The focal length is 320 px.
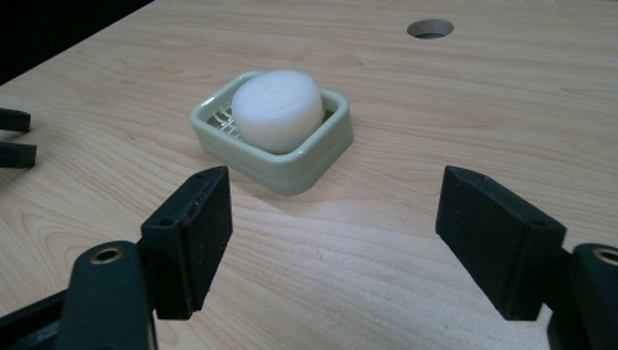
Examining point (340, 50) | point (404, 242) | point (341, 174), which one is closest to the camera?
point (404, 242)

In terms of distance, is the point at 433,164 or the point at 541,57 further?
the point at 541,57

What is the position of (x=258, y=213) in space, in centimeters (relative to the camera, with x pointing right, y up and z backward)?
(-3.5, -2.7, -22.2)

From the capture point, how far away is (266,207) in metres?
0.225

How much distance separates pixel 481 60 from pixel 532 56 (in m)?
0.043

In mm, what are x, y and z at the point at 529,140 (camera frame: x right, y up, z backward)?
(156, 24, -222)

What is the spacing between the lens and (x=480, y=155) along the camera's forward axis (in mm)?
222

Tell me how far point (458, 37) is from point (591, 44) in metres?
0.111

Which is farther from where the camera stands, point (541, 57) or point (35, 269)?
point (541, 57)

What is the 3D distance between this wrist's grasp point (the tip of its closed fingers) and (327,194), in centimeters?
11.1

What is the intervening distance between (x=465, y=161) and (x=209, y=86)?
27.4 cm

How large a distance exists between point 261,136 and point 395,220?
104 millimetres

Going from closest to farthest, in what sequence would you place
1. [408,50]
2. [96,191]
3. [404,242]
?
[404,242], [96,191], [408,50]

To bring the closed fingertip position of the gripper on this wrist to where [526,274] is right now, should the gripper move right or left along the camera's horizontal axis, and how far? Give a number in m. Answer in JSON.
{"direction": "right", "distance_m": 0.039}

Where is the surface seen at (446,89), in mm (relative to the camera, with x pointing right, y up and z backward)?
(121, 74, -276)

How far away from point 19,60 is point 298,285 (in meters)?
0.761

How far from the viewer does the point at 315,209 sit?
0.708 ft

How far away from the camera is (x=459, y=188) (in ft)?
0.294

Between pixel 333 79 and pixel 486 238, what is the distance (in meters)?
0.266

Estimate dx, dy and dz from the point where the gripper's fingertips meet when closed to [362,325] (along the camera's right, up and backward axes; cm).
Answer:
(1.9, -7.1, -5.0)

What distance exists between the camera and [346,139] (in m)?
0.242

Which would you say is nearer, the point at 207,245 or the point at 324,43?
the point at 207,245

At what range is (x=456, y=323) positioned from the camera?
15.5 cm

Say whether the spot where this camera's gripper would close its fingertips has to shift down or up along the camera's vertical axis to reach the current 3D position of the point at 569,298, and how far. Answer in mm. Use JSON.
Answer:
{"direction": "down", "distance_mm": 18}

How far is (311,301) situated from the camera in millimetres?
175

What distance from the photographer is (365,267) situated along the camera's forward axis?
0.599 ft

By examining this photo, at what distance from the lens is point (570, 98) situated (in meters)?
0.243
